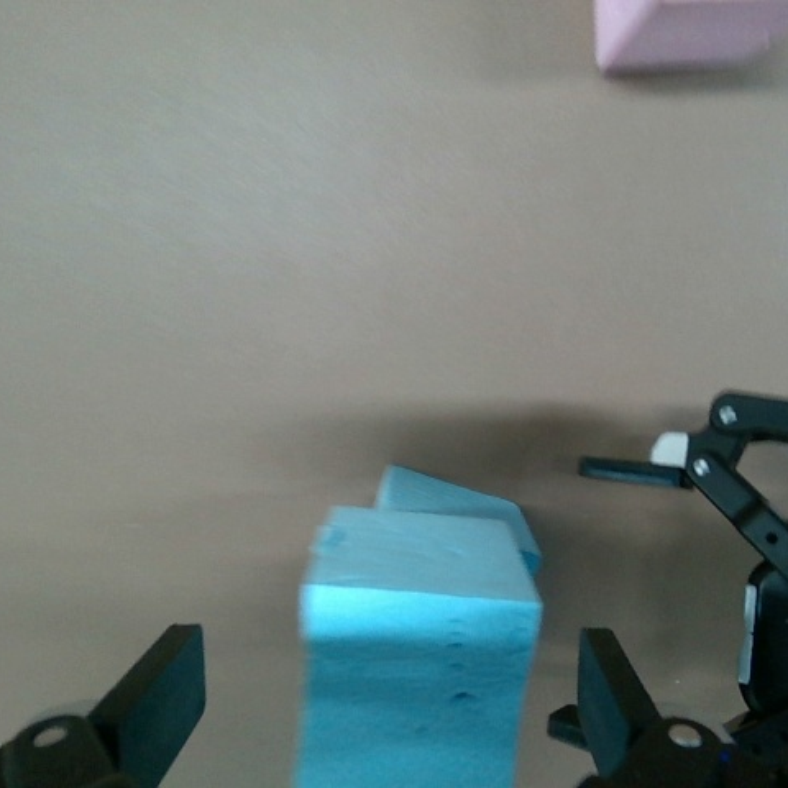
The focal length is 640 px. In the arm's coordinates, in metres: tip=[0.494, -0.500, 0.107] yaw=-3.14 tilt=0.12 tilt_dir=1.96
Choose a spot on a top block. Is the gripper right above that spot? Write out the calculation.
Top block: pixel (421, 649)
Spot straight below the gripper: (393, 641)
Offset right in the picture ≈ 0.007 m
Offset up in the picture ≈ 0.008 m
Picture right, in the arm's axes = (cos(yaw), sin(yaw)) = (cos(-3.14), sin(-3.14)) = (-1.000, -0.002)
Picture up, in the arm's axes = (-sin(yaw), cos(yaw)) = (0.002, -1.000)
Move = offset right · picture right + offset up · picture up = 0.007 · (-1.000, -0.002) + 0.008 · (0.002, -1.000) = (-0.007, -0.008) m
New position = tip + move = (0.494, -0.500) + (-0.007, -0.008) = (0.487, -0.508) m
Distance to move = √((-0.007)² + (-0.008)²) = 0.011 m
Lined up (within 0.02 m)? 0.011 < 0.02, so yes
